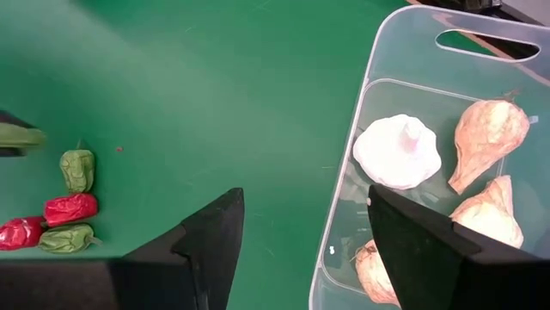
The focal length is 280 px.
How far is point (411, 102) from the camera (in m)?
0.226
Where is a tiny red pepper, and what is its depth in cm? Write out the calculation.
Pixel: (73, 207)
Opposite edges: (67, 196), (73, 220)
Apparent size = √((73 − 67)² + (220 − 196)²) = 25 px
Physical size ≈ 2.0 cm
Distance = focal length × physical size ÷ apparent size = 280 × 2.0 ÷ 25 = 22.4 cm
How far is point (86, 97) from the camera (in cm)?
25.8
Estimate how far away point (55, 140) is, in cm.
25.4
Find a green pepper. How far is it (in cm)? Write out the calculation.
Pixel: (67, 239)
Opposite edges: (66, 225), (70, 252)
Apparent size = √((70 − 66)² + (252 − 225)²) = 27 px
Physical size ≈ 2.3 cm
Distance = focal length × physical size ÷ apparent size = 280 × 2.3 ÷ 27 = 23.9 cm
